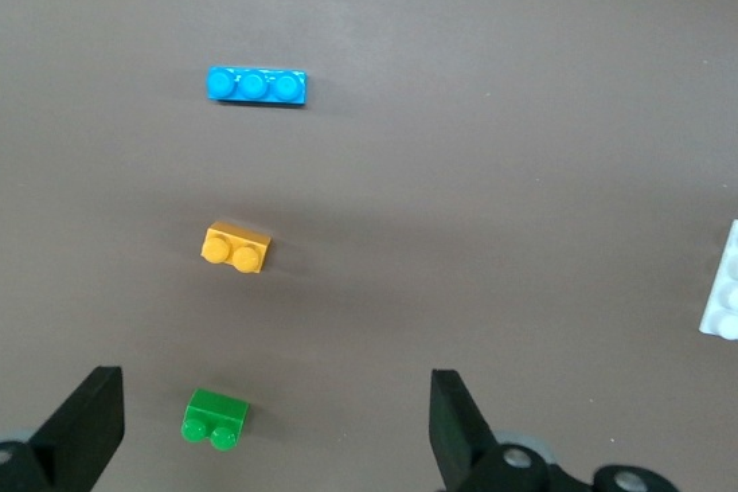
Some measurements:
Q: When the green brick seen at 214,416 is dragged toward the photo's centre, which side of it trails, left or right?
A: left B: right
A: A
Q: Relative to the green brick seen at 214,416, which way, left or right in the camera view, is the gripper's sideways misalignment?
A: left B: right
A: B
